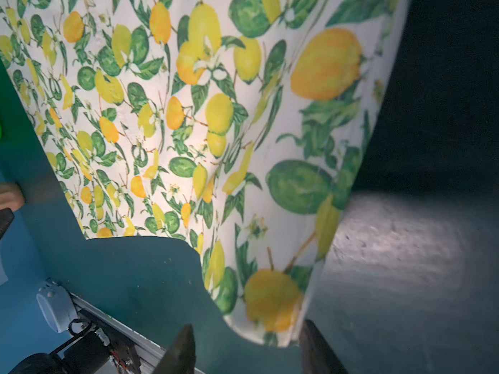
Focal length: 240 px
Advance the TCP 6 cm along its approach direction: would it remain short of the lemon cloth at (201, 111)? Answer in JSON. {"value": true}
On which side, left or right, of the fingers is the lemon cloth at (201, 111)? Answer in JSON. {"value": "left"}
